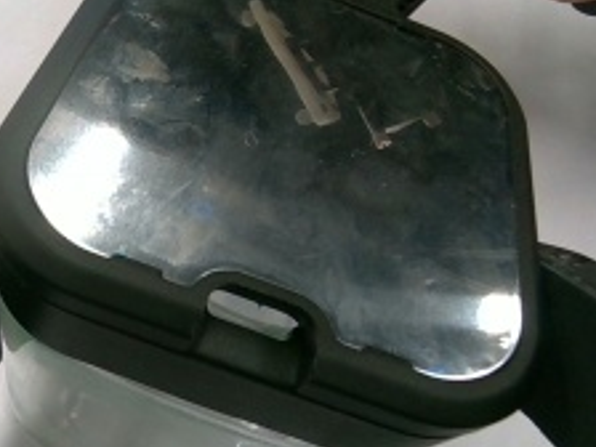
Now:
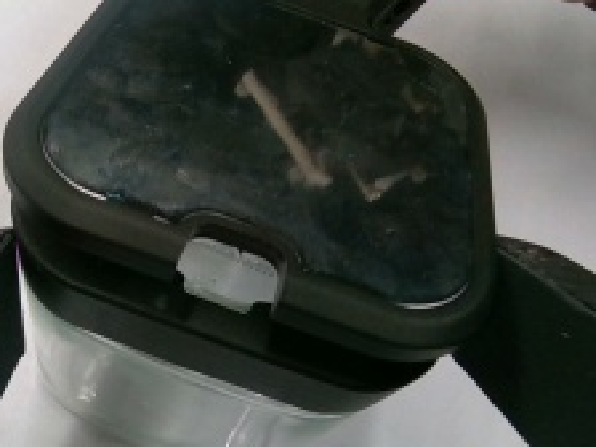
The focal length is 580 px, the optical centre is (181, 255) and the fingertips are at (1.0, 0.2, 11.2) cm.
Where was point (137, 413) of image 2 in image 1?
out of view
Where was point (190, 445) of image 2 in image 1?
out of view
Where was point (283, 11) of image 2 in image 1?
out of view
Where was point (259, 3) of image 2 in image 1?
out of view
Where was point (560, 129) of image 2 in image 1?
[547, 134]
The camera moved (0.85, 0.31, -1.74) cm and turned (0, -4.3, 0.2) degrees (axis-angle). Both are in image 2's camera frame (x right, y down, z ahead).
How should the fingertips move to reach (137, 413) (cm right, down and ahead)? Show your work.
Match in image 1: out of view, so can't triangulate
Depth by eye ≈ 13.7 cm
Right of the camera = (x − centre x) × depth / focal length = (137 − 181) × 13.7 / 580 = -1.0 cm
Down from the camera = (y − centre y) × depth / focal length = (413 − 255) × 13.7 / 580 = 3.7 cm
From the fingertips = (right, down, depth) − fingertips = (-1.0, 3.7, 13.7) − (1.0, 0.2, 11.2) = (-2.0, 3.5, 2.5) cm
Between the fingers? no
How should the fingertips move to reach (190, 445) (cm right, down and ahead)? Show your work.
Match in image 1: out of view, so can't triangulate
Depth by eye ≈ 14.4 cm
Right of the camera = (x − centre x) × depth / focal length = (190 − 181) × 14.4 / 580 = 0.2 cm
Down from the camera = (y − centre y) × depth / focal length = (445 − 255) × 14.4 / 580 = 4.7 cm
From the fingertips = (right, down, depth) − fingertips = (0.2, 4.7, 14.4) − (1.0, 0.2, 11.2) = (-0.8, 4.5, 3.2) cm
Between the fingers? no
